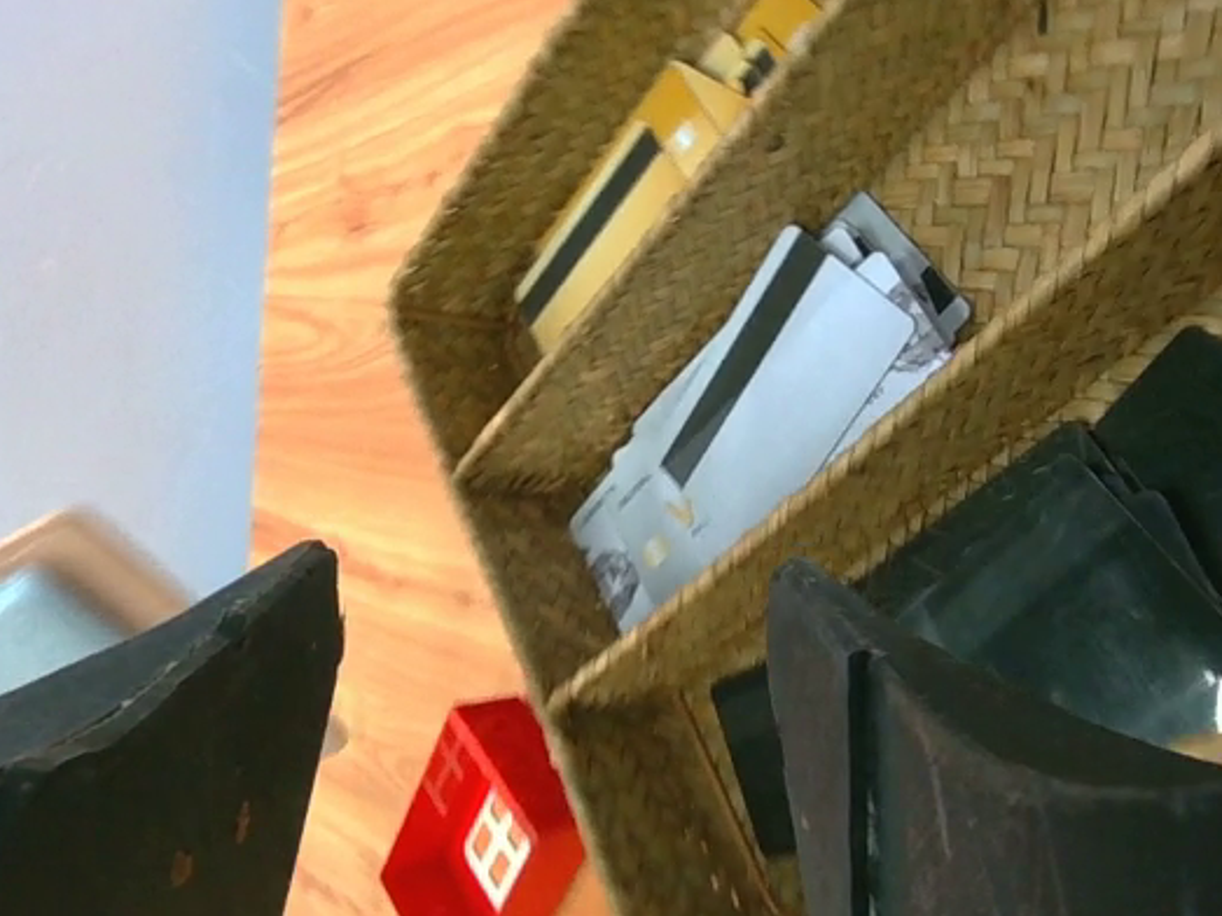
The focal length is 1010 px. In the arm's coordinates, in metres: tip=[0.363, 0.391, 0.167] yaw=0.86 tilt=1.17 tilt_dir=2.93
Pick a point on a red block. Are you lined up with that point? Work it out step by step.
Red block: at (487, 856)
Going straight down, the gripper lands at: (1013, 544)
Gap right in the picture ≈ -0.224 m
Gap up in the picture ≈ -0.131 m
Picture right, in the arm's axes = (cos(yaw), sin(yaw)) = (cos(0.86), sin(0.86)) = (0.652, 0.758)
Picture up, in the arm's axes = (-sin(yaw), cos(yaw)) = (-0.758, 0.652)
Move = gap right × picture right + gap up × picture up = -0.224 × (0.652, 0.758) + (-0.131) × (-0.758, 0.652) = (-0.047, -0.255) m
Goal = tip + move = (0.363, 0.391) + (-0.047, -0.255) = (0.316, 0.136) m
Distance to move = √((-0.047)² + (-0.255)²) = 0.259 m
Lined up (within 0.02 m)? 0.259 ≥ 0.02, so no
